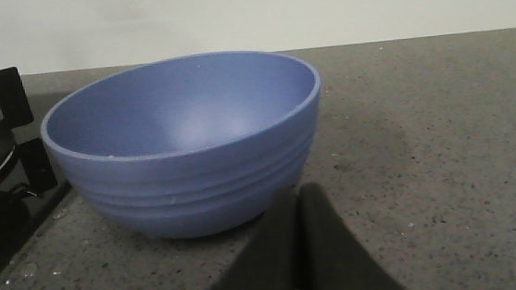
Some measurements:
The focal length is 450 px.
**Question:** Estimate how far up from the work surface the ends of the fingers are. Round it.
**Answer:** approximately 0.09 m

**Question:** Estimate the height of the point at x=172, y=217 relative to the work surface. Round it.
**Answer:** approximately 0.03 m

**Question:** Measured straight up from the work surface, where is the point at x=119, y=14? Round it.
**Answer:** approximately 0.06 m

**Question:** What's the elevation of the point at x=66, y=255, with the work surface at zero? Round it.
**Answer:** approximately 0.00 m

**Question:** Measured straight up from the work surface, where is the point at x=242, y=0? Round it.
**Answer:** approximately 0.06 m

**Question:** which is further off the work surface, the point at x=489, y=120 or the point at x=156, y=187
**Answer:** the point at x=156, y=187

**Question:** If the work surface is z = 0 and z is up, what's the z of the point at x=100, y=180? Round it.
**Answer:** approximately 0.06 m

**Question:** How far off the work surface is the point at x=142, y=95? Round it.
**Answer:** approximately 0.05 m

